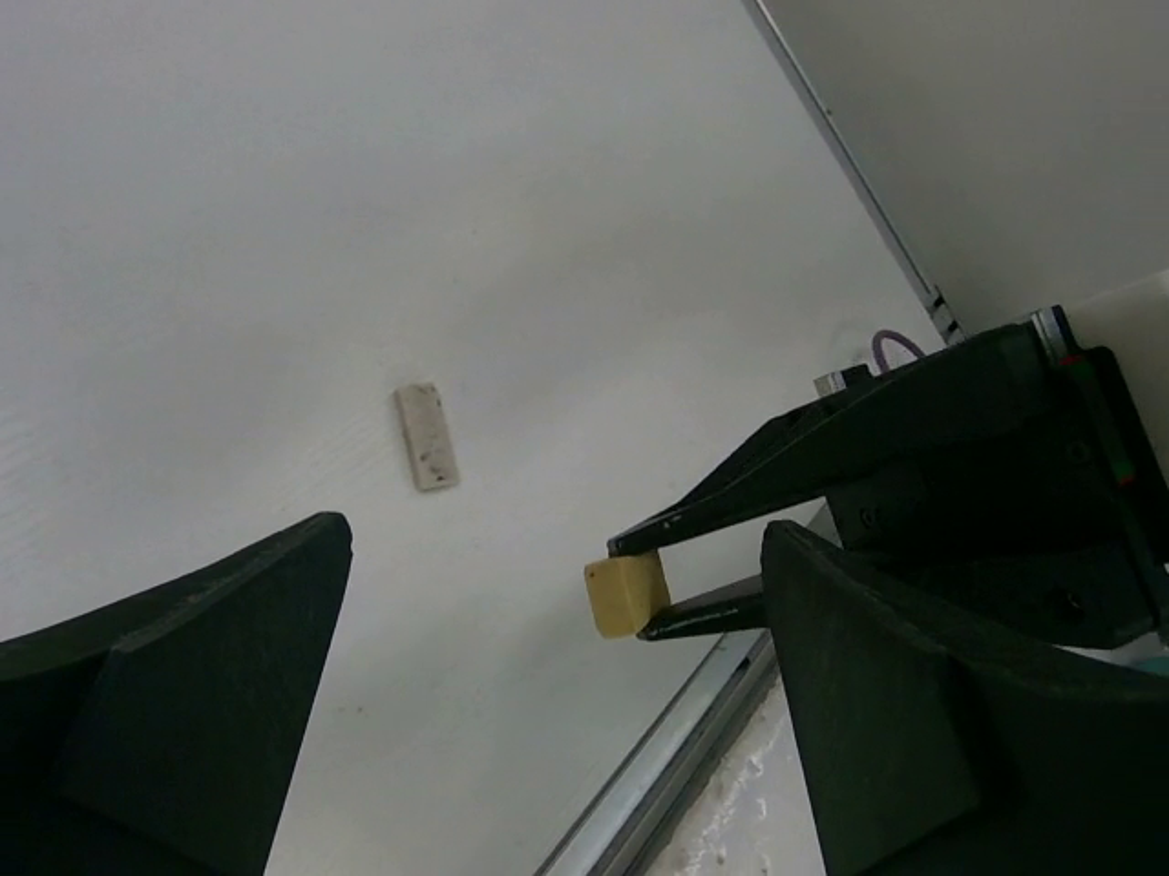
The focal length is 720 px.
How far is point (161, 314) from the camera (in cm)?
31.5
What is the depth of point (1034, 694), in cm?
6.0
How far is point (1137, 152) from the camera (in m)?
0.608
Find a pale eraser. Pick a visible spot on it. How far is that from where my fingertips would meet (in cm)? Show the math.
Where the fingertips would meet: at (550, 530), depth ≈ 14.9 cm
Pale eraser: at (426, 435), depth ≈ 36.0 cm
Ahead = object depth - fingertip depth = 36.0 - 14.9 = 21.1 cm
Right of the fingertips ≈ -7.0 cm
Down from the fingertips ≈ -2.4 cm
Distance = sqrt(ahead^2 + right^2 + down^2) = sqrt(21.1^2 + (-7.0)^2 + (-2.4)^2) = 22.4 cm
